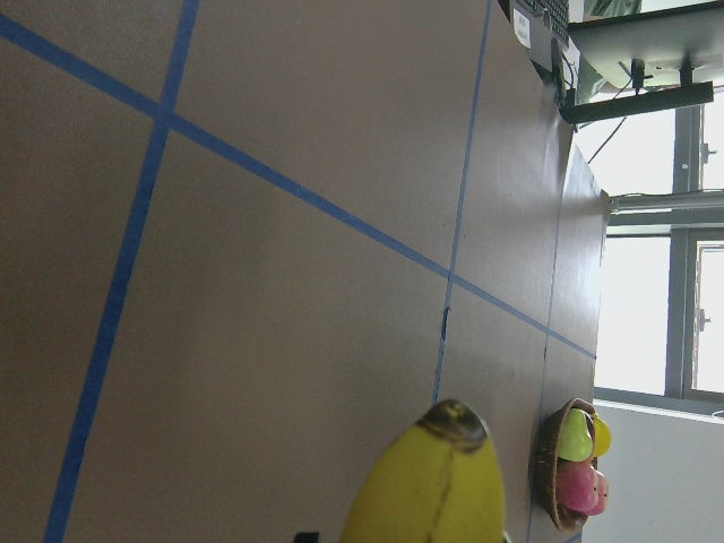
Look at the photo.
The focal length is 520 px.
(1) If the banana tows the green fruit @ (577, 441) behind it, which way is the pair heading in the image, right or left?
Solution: left
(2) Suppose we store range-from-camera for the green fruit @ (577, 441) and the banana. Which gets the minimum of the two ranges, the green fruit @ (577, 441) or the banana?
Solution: the banana
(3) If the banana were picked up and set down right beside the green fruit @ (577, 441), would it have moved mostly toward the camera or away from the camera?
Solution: away from the camera
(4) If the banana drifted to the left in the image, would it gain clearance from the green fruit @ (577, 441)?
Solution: yes
